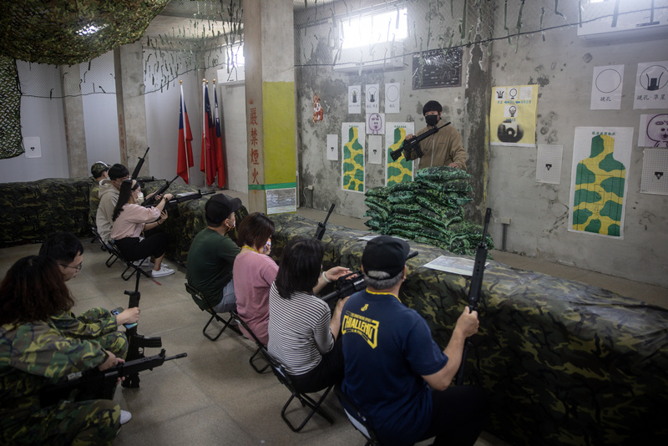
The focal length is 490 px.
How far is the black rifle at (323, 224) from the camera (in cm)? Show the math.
Opposite edges: (332, 203), (318, 240)
True size: about 29.6 cm
Size in the image = sqrt((332 - 318)^2 + (240 - 203)^2) = 40 px
Distance from the camera = focal length * true size / size in the image = 490 * 29.6 / 40 = 362.6 cm
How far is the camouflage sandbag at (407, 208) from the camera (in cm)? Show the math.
Opposite edges: (390, 208), (419, 208)
True size: about 26.1 cm
Size in the image = 419 - 390 = 29 px
Distance from the camera = focal length * true size / size in the image = 490 * 26.1 / 29 = 441.0 cm
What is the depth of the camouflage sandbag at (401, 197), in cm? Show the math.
Opposite edges: (387, 197), (415, 197)
True size: about 24.5 cm
Size in the image = 415 - 387 = 28 px
Distance from the camera = focal length * true size / size in the image = 490 * 24.5 / 28 = 428.8 cm
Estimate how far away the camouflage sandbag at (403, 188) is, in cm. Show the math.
Opposite edges: (389, 188), (418, 185)
True size: about 26.2 cm
Size in the image = sqrt((418 - 389)^2 + (188 - 185)^2) = 29 px
Distance from the camera = focal length * true size / size in the image = 490 * 26.2 / 29 = 442.7 cm
